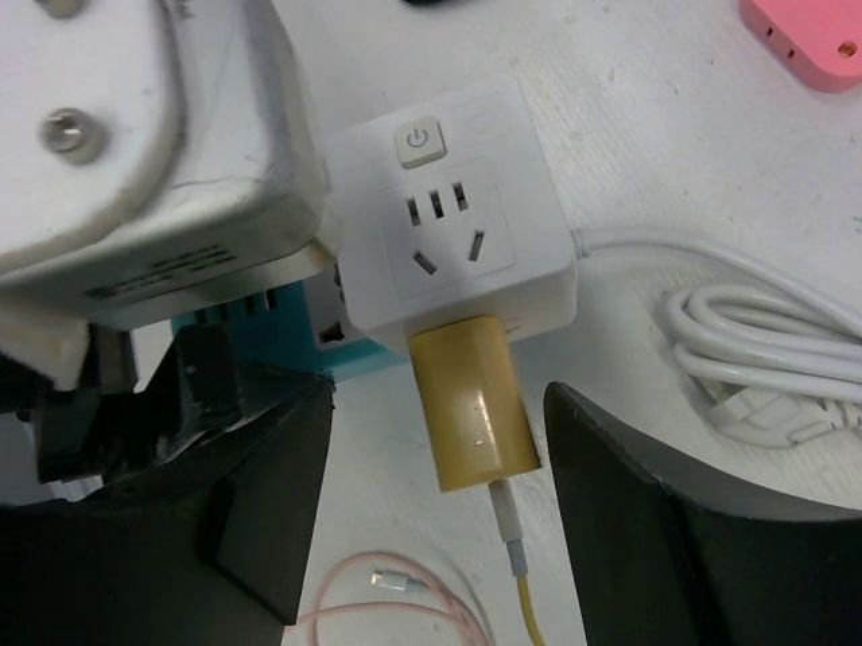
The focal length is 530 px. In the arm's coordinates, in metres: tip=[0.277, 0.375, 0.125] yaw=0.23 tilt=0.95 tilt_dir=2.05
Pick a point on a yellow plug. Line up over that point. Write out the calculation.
Yellow plug: at (480, 434)
Where the gripper would land: (436, 395)
Gap right in the picture ≈ 0.016 m
Gap up in the picture ≈ -0.008 m
Picture right, in the arm's axes = (cos(yaw), sin(yaw)) = (cos(0.23), sin(0.23)) = (0.974, 0.228)
Picture up, in the arm's axes = (-sin(yaw), cos(yaw)) = (-0.228, 0.974)
Move = gap right * picture right + gap up * picture up = 0.016 * (0.974, 0.228) + (-0.008) * (-0.228, 0.974) = (0.017, -0.004) m
Goal = tip + move = (0.277, 0.375) + (0.017, -0.004) = (0.294, 0.371) m
Distance to move = sqrt(0.017^2 + (-0.004)^2) = 0.017 m
Lined up before the move (within 0.02 m)? 0.017 < 0.02, so yes
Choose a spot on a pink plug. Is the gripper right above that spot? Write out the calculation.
Pink plug: at (815, 34)
Where the gripper would land: (436, 395)
Gap right in the picture ≈ 0.122 m
Gap up in the picture ≈ 0.135 m
Picture right, in the arm's axes = (cos(yaw), sin(yaw)) = (cos(0.23), sin(0.23)) = (0.974, 0.228)
Picture up, in the arm's axes = (-sin(yaw), cos(yaw)) = (-0.228, 0.974)
Move = gap right * picture right + gap up * picture up = 0.122 * (0.974, 0.228) + 0.135 * (-0.228, 0.974) = (0.088, 0.159) m
Goal = tip + move = (0.277, 0.375) + (0.088, 0.159) = (0.365, 0.534) m
Distance to move = sqrt(0.088^2 + 0.159^2) = 0.182 m
Lined up (within 0.02 m)? 0.182 >= 0.02, so no
